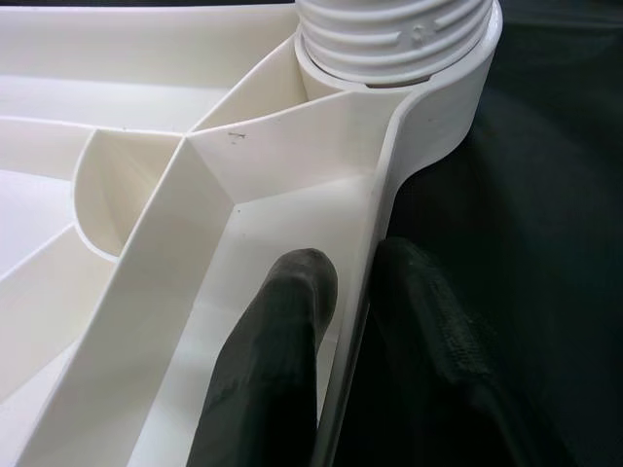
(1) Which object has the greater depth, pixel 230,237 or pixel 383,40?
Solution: pixel 230,237
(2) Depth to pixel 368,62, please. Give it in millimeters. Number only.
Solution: 110
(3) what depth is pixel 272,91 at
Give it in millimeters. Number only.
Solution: 144
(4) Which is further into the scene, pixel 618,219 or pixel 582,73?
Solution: pixel 582,73
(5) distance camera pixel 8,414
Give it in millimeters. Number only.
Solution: 141
